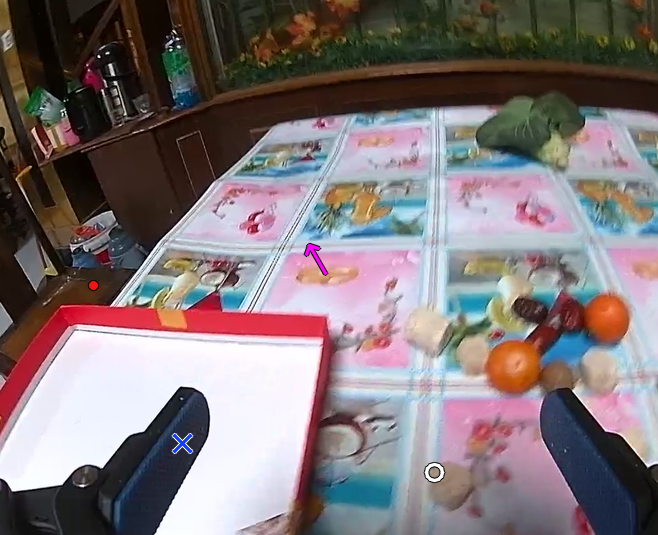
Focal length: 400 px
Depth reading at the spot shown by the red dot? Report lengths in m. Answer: 0.948 meters
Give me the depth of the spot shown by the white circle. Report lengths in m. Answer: 0.181 meters
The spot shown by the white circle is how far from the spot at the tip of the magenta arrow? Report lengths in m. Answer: 0.243 meters
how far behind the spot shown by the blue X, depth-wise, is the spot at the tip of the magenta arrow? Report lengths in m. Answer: 0.284 meters
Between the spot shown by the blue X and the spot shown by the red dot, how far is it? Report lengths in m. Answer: 1.050 meters
